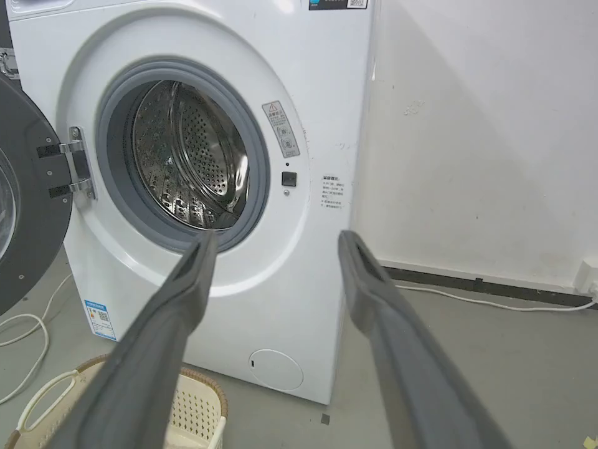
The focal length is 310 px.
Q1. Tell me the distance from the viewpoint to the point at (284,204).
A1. 48.0 cm

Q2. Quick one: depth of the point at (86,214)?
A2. 58.5 cm

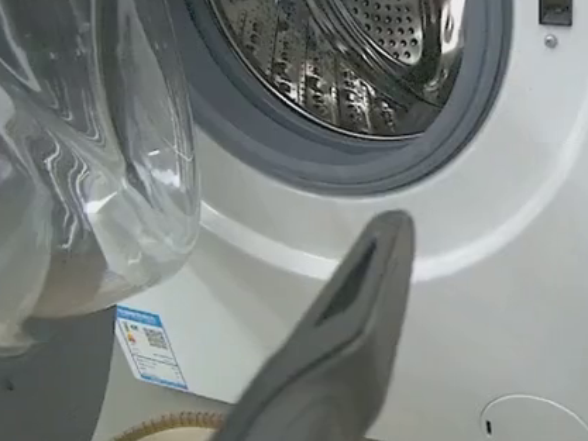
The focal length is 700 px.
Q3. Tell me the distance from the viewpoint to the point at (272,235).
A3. 67.6 cm

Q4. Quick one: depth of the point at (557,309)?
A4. 51.7 cm

